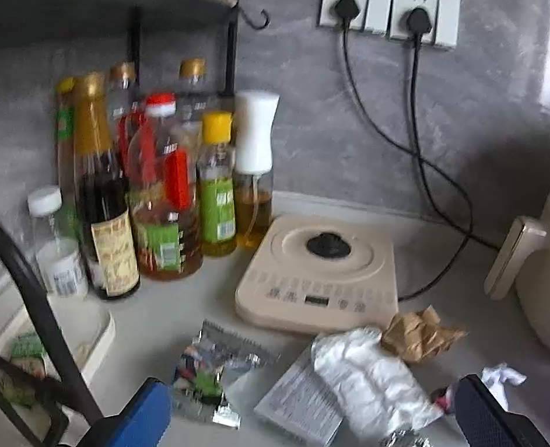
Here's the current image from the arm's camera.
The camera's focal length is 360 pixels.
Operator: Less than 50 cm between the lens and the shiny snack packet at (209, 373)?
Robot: yes
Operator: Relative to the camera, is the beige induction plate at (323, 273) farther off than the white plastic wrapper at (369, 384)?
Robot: yes
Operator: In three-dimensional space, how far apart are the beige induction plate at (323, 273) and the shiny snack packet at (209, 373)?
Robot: It comes to 195 mm.
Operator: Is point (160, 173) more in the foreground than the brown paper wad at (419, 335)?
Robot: no
